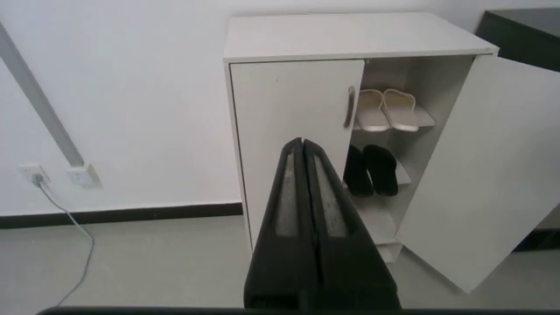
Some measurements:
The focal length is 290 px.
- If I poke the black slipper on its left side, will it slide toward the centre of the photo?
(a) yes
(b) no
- (b)
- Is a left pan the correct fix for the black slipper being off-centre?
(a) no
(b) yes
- (a)
